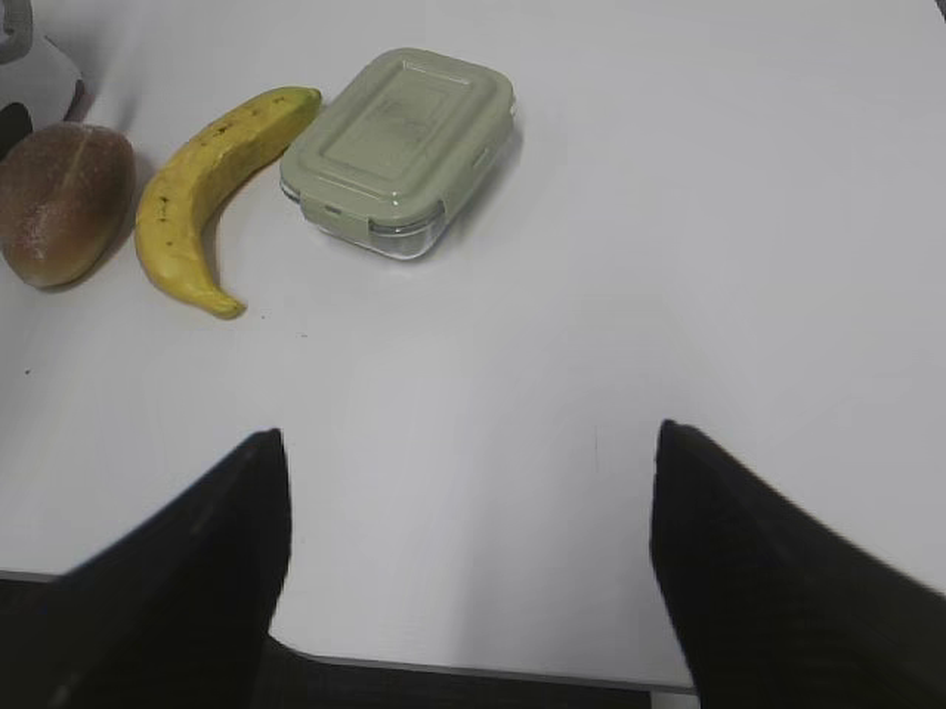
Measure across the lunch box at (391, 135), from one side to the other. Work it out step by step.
Real size ≈ 10.7 cm
Edge pixels: (340, 93), (471, 201)
Size in the image = √((471 − 340)² + (201 − 93)²) = 170 px
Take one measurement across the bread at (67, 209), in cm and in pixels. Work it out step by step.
Real size ≈ 10.0 cm
Edge pixels: (67, 121), (67, 284)
Size in the image = 284 − 121 = 163 px
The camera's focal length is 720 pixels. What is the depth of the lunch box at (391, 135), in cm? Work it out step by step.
Distance = focal length × real size ÷ size in the image = 720 × 10.7 ÷ 170 = 45.3 cm
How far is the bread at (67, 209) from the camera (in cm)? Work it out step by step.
Distance = focal length × real size ÷ size in the image = 720 × 10.0 ÷ 163 = 44.2 cm
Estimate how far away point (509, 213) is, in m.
0.463
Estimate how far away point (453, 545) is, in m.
0.343
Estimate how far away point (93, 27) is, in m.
0.599
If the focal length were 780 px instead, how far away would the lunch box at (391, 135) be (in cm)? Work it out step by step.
Distance = focal length × real size ÷ size in the image = 780 × 10.7 ÷ 170 = 49.1 cm
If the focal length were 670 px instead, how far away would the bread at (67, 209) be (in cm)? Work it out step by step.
Distance = focal length × real size ÷ size in the image = 670 × 10.0 ÷ 163 = 41.1 cm
